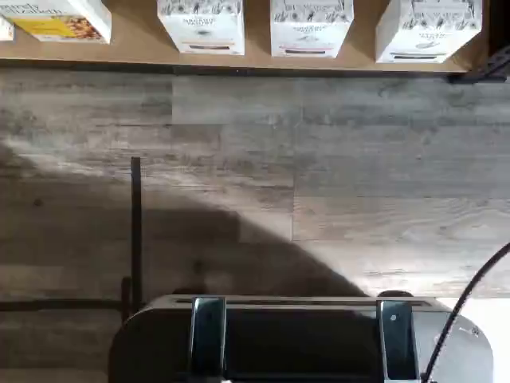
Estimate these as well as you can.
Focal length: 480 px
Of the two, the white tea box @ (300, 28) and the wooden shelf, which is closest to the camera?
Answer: It's the white tea box.
